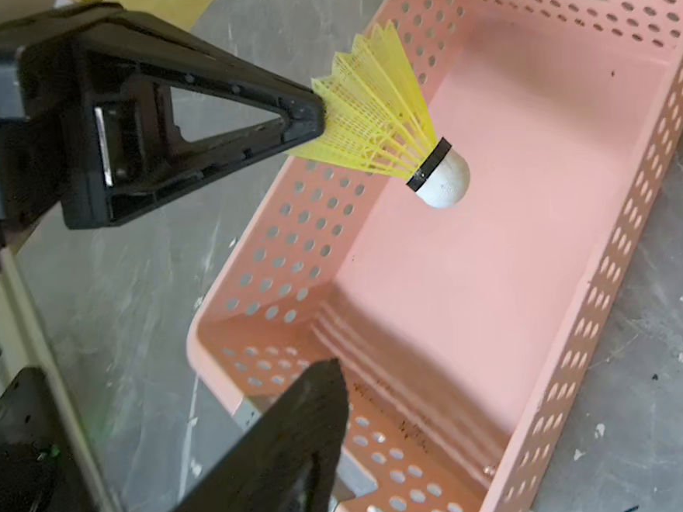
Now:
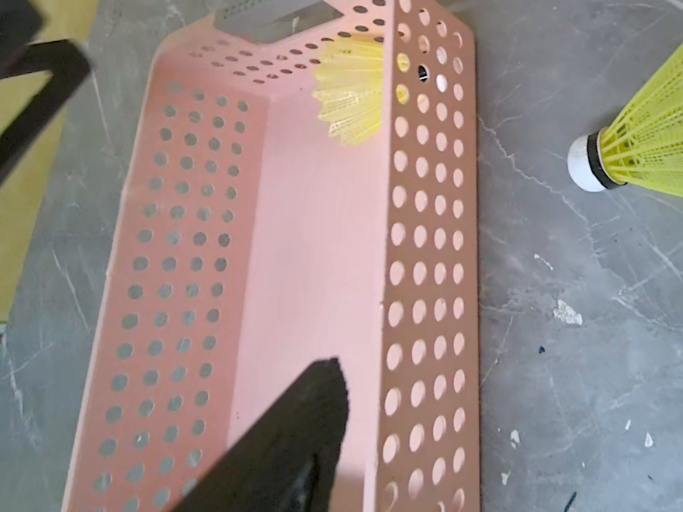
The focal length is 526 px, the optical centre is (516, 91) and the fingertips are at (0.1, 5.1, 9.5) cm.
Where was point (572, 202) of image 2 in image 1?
out of view
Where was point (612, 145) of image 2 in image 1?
out of view
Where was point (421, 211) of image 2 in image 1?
[630, 222]
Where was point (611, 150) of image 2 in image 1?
out of view
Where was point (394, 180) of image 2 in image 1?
[631, 193]
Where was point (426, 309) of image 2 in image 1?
[597, 297]
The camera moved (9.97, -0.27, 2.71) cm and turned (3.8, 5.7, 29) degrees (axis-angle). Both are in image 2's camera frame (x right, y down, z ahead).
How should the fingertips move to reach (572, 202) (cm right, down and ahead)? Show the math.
Same point in image 1: out of view, so can't triangulate
Depth by eye ≈ 26.7 cm
Right of the camera ≈ 2.8 cm
Down from the camera ≈ 5.3 cm
Offset = (right, down, depth) - fingertips = (2.8, 5.3, 26.7) - (0.1, 5.1, 9.5) = (2.7, 0.2, 17.2) cm
Would closing now pinch that exact spot? no
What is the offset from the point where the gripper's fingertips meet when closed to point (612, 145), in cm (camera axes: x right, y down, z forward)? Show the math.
Same point in image 1: out of view, so can't triangulate
Depth by eye ≈ 23.5 cm
Right of the camera ≈ 4.3 cm
Down from the camera ≈ 2.2 cm
Offset = (right, down, depth) - fingertips = (4.3, 2.2, 23.5) - (0.1, 5.1, 9.5) = (4.2, -2.9, 14.0) cm
Would closing now pinch that exact spot? no
